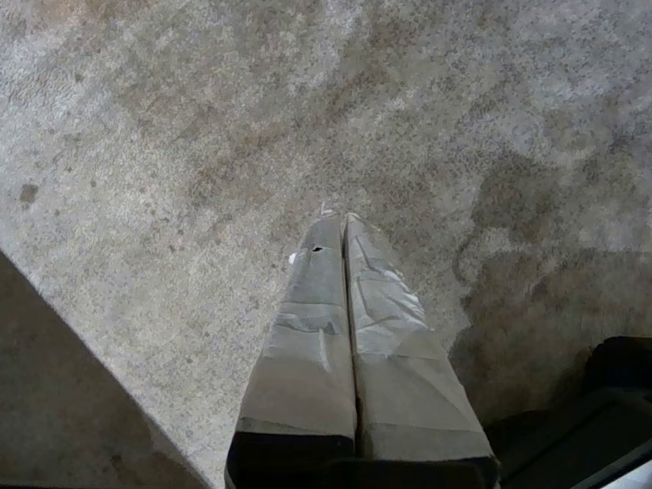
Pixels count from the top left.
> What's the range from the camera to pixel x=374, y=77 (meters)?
0.514
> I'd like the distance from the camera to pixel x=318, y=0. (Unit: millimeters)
502
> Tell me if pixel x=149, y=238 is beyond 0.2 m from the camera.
Yes
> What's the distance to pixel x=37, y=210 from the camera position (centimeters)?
52.1
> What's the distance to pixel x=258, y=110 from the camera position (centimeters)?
51.4
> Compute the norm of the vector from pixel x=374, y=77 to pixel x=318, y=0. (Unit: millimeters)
97
